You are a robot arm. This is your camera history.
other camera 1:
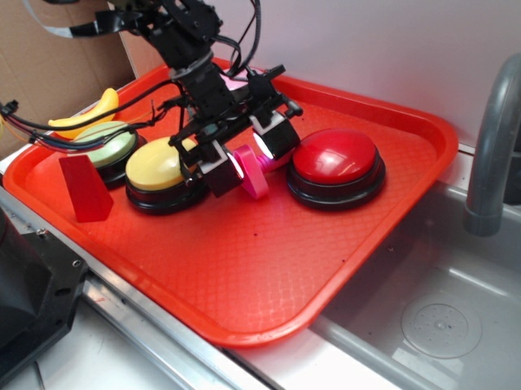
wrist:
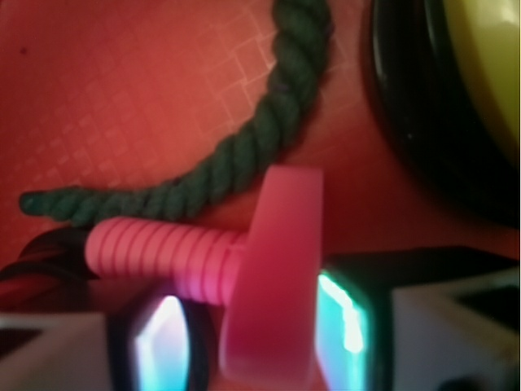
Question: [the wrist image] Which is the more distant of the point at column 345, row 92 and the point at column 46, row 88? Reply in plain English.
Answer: Measured from the camera, the farther of the point at column 345, row 92 and the point at column 46, row 88 is the point at column 46, row 88.

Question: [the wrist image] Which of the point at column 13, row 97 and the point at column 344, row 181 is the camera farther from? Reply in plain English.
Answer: Of the point at column 13, row 97 and the point at column 344, row 181, the more distant from the viewpoint is the point at column 13, row 97.

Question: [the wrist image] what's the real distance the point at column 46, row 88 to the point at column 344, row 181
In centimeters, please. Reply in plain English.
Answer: distance from the point at column 46, row 88 to the point at column 344, row 181 is roughly 10.3 cm

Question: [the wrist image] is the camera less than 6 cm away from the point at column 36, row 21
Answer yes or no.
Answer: no

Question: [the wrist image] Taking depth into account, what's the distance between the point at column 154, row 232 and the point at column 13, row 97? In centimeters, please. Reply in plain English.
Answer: The Euclidean distance from the point at column 154, row 232 to the point at column 13, row 97 measures 8.1 cm.

